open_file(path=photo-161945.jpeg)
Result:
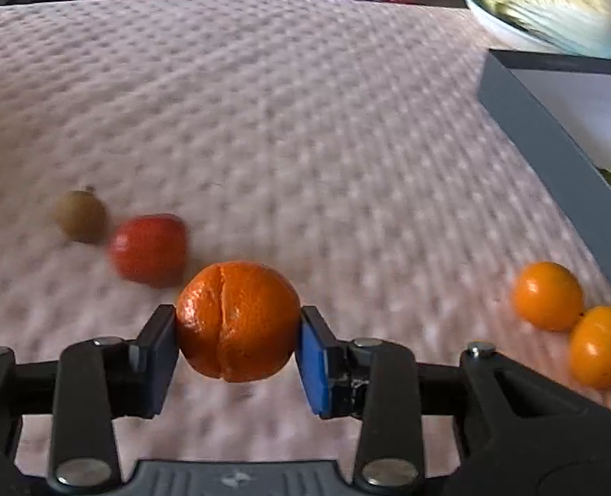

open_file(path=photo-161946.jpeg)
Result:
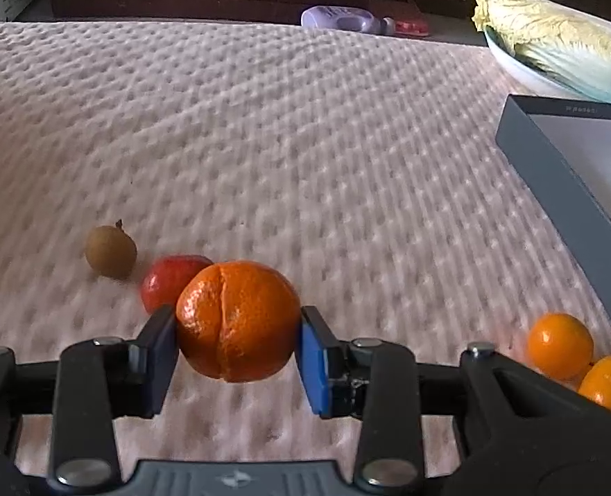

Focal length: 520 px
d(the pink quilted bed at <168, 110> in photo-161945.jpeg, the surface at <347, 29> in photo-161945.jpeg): 8 in
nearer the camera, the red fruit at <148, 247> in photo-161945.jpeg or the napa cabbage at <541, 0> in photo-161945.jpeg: The red fruit
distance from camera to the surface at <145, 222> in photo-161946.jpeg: 11 in
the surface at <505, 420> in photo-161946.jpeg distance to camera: 3 in
